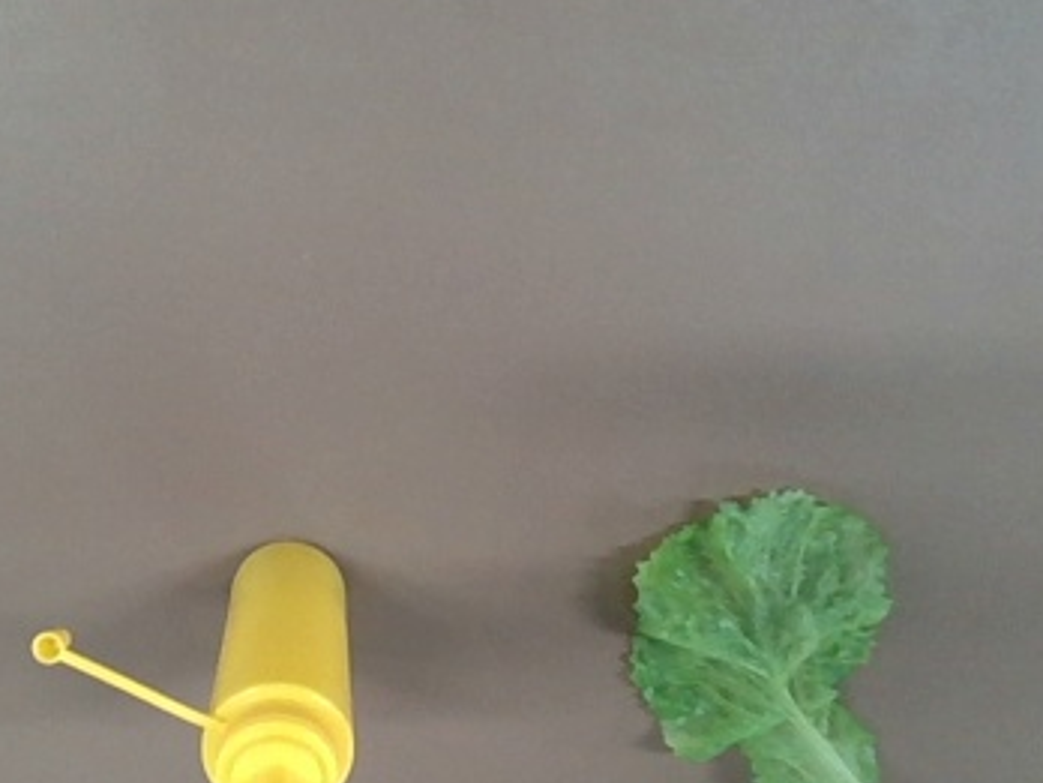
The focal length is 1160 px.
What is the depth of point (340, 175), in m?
0.440
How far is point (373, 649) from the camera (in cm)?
50.0
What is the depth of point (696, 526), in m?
0.481
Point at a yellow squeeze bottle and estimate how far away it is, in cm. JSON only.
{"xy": [277, 736], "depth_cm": 34.7}
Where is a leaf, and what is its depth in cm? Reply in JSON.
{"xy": [762, 601], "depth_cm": 47.6}
